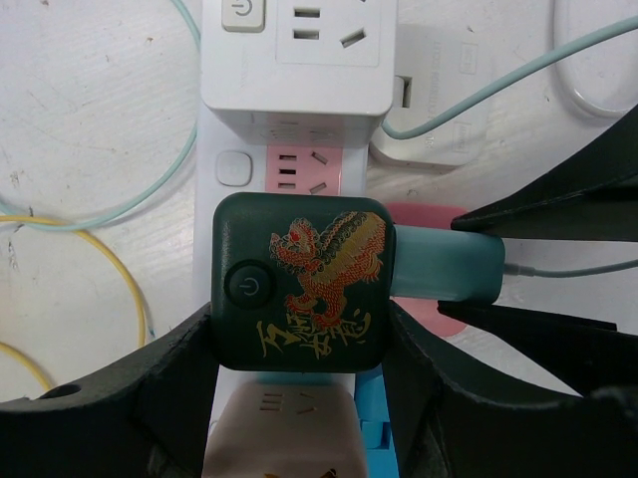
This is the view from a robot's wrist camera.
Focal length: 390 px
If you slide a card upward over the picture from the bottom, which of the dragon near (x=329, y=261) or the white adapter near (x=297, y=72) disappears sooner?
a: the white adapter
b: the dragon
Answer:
b
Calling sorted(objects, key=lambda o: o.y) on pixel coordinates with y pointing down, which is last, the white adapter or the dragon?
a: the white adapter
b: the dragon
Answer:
b
